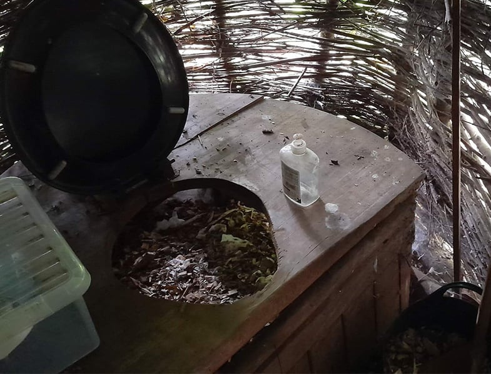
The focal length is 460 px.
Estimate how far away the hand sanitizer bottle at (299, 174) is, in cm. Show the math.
Opposite edges: (297, 133), (304, 206)
True size: about 14.7 cm
Apparent size = sqrt((304 - 297)^2 + (206 - 133)^2) = 73 px
Distance = focal length * true size / apparent size = 460 * 14.7 / 73 = 92.6 cm
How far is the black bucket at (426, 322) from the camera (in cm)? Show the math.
Opposite edges: (383, 357), (482, 292)
True size: about 27.6 cm
Apparent size = sqrt((482 - 383)^2 + (357 - 292)^2) = 118 px
Distance = focal length * true size / apparent size = 460 * 27.6 / 118 = 107.6 cm
